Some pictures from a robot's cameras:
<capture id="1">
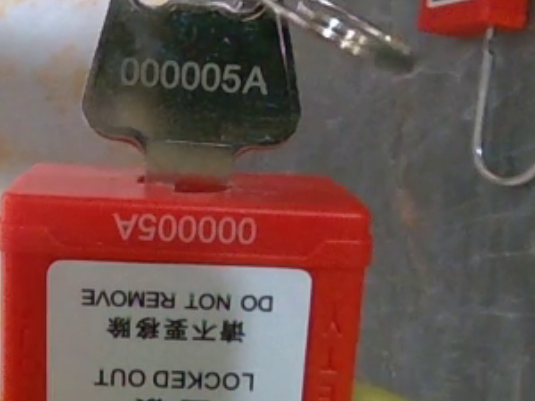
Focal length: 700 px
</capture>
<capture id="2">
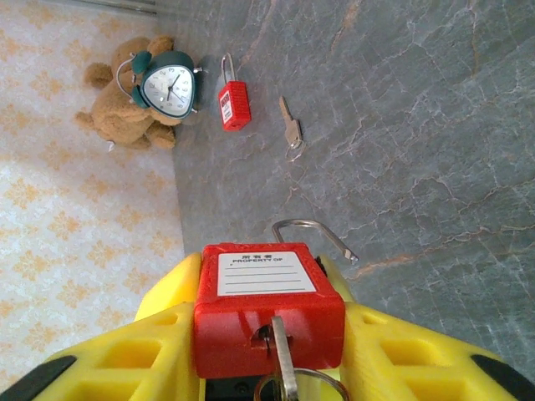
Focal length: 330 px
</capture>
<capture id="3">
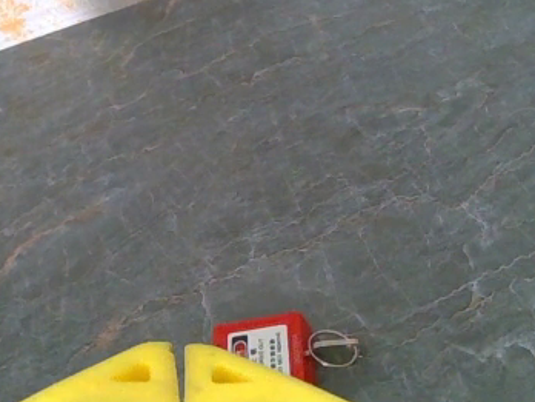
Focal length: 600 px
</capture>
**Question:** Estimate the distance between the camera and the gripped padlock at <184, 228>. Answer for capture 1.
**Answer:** approximately 2.8in

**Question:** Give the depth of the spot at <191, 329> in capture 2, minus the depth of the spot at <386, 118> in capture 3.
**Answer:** -11.6in

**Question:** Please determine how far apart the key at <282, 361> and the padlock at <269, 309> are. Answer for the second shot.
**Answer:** approximately 0.5in

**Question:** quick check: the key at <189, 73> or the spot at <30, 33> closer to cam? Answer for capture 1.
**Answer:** the key at <189, 73>

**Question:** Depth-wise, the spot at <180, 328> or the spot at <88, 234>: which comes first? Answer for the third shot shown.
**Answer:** the spot at <180, 328>

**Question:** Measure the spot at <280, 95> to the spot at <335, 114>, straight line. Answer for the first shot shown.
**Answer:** approximately 12.0in

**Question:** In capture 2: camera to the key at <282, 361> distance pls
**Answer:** approximately 2.8in

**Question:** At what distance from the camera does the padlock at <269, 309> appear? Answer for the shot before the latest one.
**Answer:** approximately 3.1in

